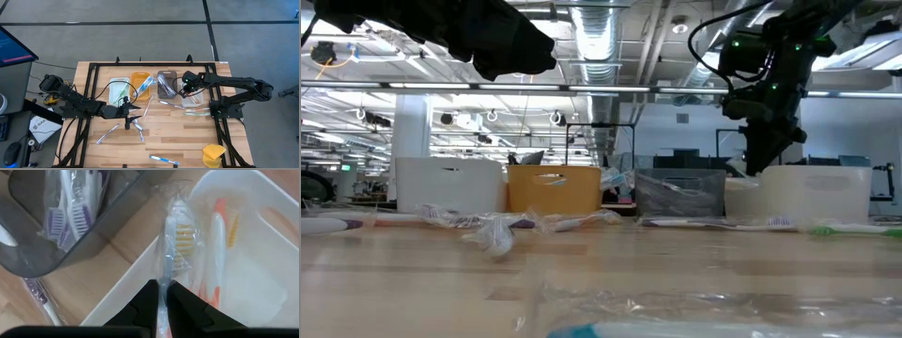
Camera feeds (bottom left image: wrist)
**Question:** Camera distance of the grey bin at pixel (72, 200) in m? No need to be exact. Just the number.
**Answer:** 0.14

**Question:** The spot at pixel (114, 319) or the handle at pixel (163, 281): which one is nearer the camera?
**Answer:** spot at pixel (114, 319)

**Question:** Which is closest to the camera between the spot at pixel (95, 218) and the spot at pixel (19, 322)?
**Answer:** spot at pixel (95, 218)

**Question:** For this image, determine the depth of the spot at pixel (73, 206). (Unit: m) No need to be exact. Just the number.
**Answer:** 0.14

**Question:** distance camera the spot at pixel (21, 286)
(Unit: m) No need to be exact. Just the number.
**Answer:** 0.19

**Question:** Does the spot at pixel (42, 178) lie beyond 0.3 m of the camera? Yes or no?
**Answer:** No

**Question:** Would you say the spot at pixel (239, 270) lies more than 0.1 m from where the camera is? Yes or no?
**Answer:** Yes

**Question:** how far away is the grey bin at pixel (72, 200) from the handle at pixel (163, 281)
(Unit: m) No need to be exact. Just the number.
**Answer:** 0.10

